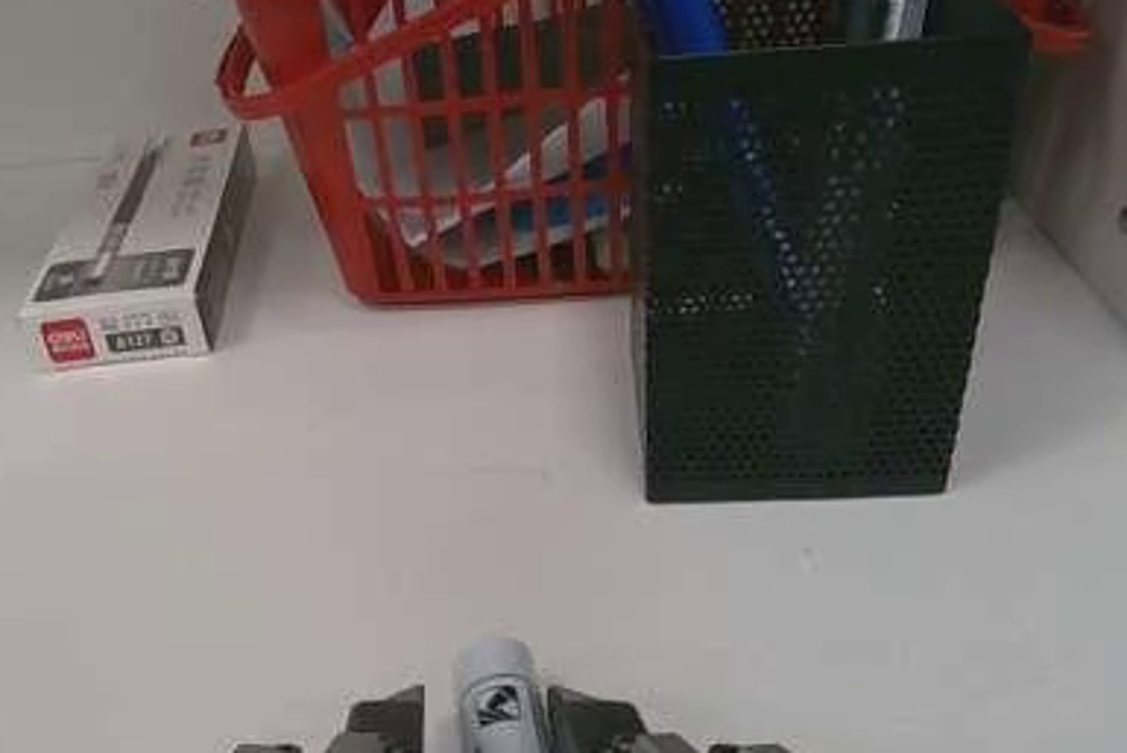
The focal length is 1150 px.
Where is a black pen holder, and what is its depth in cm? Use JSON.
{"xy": [821, 183], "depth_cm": 22.9}
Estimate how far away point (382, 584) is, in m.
0.271
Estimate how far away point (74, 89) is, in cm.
49.9
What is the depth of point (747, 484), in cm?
27.6
